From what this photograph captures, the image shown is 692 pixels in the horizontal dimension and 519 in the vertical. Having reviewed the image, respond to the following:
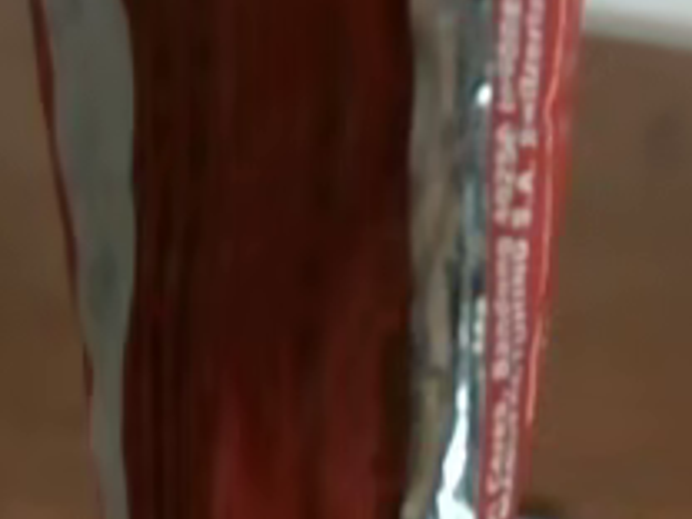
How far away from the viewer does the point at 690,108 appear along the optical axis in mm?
636

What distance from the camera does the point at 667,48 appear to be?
2.147 feet

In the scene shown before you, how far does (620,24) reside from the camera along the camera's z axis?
648 mm

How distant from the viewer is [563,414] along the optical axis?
0.498 meters

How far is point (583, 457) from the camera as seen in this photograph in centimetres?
49.2

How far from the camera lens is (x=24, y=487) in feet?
1.285
